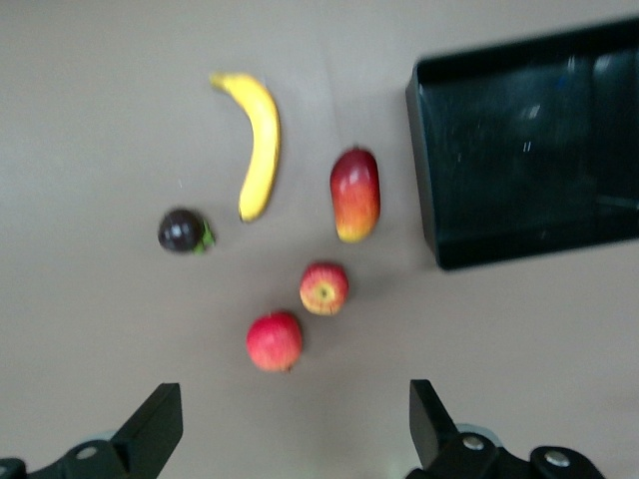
Seen in this image, does the gripper lie right or left of the banana @ (243,87)? right
For the gripper to line itself up with the small red apple @ (324,281), does it need to move left or right? right
Ignoring horizontal offset, is the small red apple @ (324,281) down or up from the banana @ (243,87) in the frame? down
